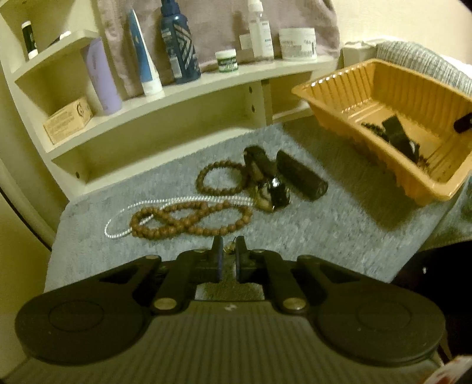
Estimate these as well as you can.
### From this photo, how wide is the dark cylinder at column 300, row 174?
2.5 cm

### Depth of the dark cylinder at column 300, row 174 from the viewer?
A: 9.7 cm B: 101.6 cm C: 21.3 cm D: 46.5 cm
C

### Tell which is farther away: the cream shelf at column 177, row 97 or the grey mat at column 324, row 236.
A: the cream shelf B: the grey mat
A

